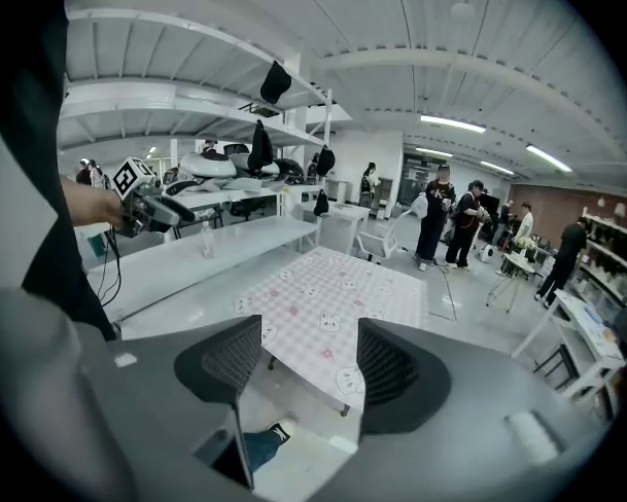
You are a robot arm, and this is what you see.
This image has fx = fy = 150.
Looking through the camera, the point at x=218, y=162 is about 71.5 cm away.
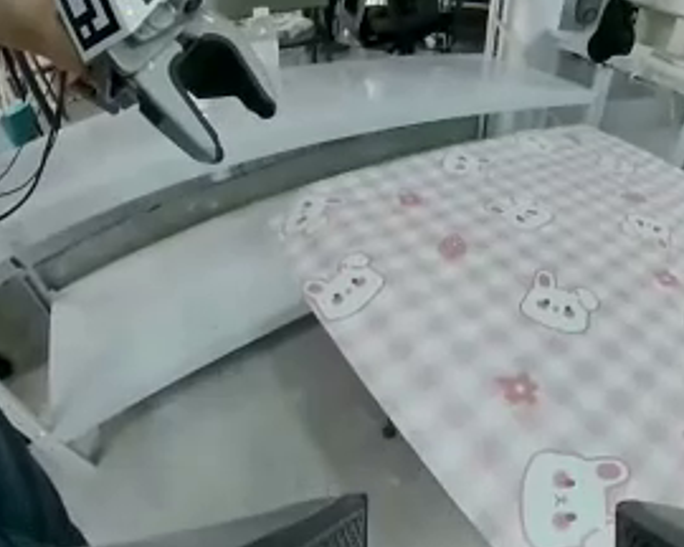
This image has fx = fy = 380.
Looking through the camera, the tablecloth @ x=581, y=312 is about 33.0 cm away.
